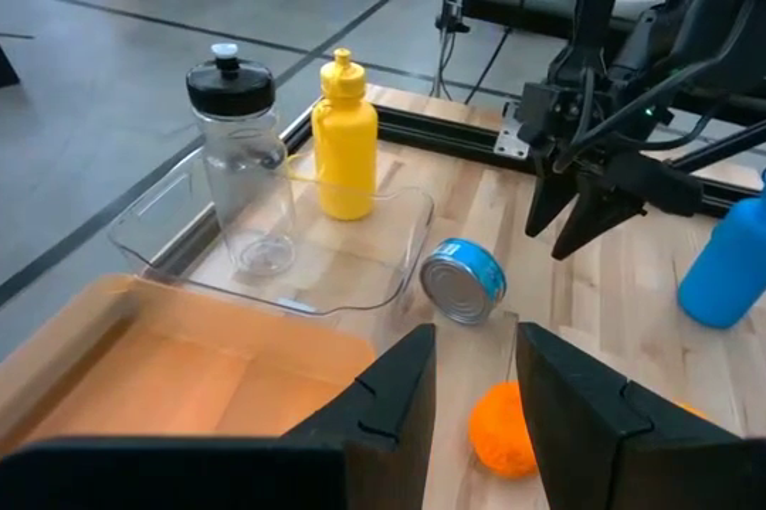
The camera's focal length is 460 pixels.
<question>Hey, if someone wanted to slide the yellow bottle at column 343, row 115 so it lines up with the gripper, would they push it right or left in the photo?</question>
<answer>right</answer>
<question>Answer right or left: which side of the gripper is the black lid at column 230, row 82 on in the image?</question>
<answer>left</answer>
<question>Which way does the can at column 460, row 275 have to go in the picture to reach the yellow bottle at column 343, row 115? Up or down?</question>
<answer>up</answer>
<question>On the screen, which way vertically is the can at column 460, row 275 from the black lid at column 230, row 82? Up or down?</question>
<answer>down</answer>
<question>Looking at the picture, would you say the black lid at column 230, row 82 is left or right of the can at column 460, row 275?</question>
<answer>left</answer>
<question>Is the gripper's fingertip position past the can at column 460, row 275 after moving 30 in forward? Yes or no?</question>
<answer>yes</answer>
